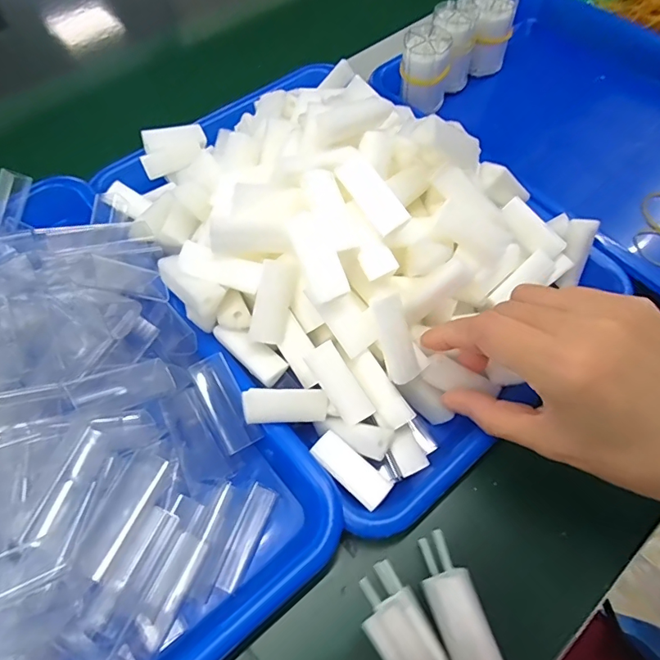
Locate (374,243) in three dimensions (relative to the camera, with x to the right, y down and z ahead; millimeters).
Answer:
(24, -47, 259)

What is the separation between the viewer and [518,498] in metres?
0.299

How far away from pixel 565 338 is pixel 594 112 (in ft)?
1.100

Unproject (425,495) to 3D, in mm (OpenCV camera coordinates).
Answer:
(51, 88, 253)

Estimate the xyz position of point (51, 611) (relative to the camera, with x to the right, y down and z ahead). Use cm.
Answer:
(-12.3, 12.4, 20.9)

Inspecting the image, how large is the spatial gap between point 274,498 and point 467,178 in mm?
215

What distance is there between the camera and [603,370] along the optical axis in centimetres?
19.6

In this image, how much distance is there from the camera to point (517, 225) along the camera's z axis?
0.979 feet

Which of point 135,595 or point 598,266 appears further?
point 598,266

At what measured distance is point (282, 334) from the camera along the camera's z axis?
274mm

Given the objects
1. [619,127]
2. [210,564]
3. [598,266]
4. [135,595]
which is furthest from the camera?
[619,127]

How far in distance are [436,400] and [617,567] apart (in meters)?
0.131

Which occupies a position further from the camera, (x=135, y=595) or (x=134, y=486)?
(x=134, y=486)

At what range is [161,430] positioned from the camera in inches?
10.23

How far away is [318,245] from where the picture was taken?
0.244m

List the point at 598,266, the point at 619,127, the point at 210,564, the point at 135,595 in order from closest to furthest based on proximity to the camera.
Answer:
the point at 135,595 < the point at 210,564 < the point at 598,266 < the point at 619,127

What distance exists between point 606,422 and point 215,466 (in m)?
0.194

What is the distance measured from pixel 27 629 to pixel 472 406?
0.233 metres

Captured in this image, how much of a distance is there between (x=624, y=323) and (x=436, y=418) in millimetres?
112

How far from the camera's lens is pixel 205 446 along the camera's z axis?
10.44 inches

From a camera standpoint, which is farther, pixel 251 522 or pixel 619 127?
pixel 619 127

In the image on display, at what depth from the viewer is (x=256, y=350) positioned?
27.5 centimetres

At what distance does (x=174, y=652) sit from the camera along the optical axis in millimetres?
220
